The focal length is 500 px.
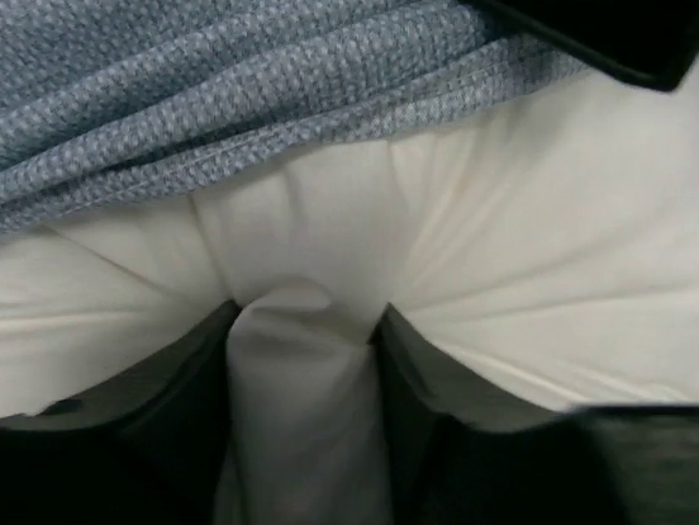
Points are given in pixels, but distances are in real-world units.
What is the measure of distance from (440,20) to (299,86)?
0.129 ft

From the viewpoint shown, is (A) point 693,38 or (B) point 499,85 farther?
(B) point 499,85

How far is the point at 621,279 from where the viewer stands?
141mm

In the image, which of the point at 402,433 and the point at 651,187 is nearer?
the point at 402,433

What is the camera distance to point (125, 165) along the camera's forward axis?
0.11 m

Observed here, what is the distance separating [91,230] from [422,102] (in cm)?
8.7

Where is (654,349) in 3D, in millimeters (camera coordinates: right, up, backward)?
(86, -24, -143)

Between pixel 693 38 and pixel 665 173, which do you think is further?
pixel 665 173

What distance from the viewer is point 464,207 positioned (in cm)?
13.2

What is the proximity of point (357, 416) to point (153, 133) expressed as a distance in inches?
3.12

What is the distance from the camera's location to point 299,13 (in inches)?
4.29

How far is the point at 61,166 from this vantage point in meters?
0.10

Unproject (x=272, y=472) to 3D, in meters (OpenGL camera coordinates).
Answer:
(-0.018, -0.048, -0.114)

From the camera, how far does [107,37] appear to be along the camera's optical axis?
0.11m

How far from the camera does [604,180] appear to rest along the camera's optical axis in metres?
0.14

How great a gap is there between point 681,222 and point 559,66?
0.193ft

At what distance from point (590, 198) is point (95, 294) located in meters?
0.13

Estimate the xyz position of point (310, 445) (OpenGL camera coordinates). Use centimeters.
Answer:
(-0.9, -4.2, -11.5)

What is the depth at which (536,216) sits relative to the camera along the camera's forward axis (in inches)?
5.36

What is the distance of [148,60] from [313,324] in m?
0.07

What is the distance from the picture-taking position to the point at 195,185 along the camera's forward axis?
0.11 m
